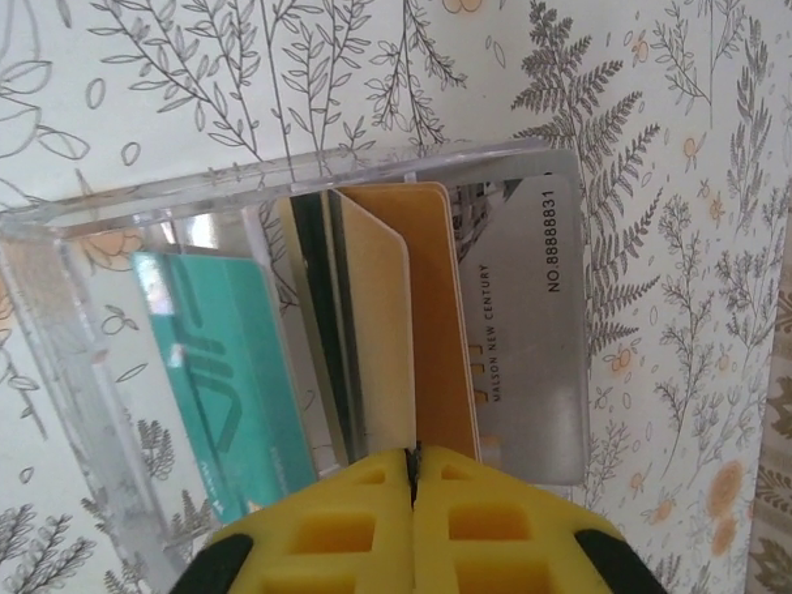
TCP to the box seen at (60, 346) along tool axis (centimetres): 4.2
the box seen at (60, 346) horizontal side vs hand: left
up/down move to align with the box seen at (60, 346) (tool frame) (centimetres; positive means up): 0.1
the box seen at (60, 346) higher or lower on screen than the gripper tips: higher
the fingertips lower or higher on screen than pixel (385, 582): higher
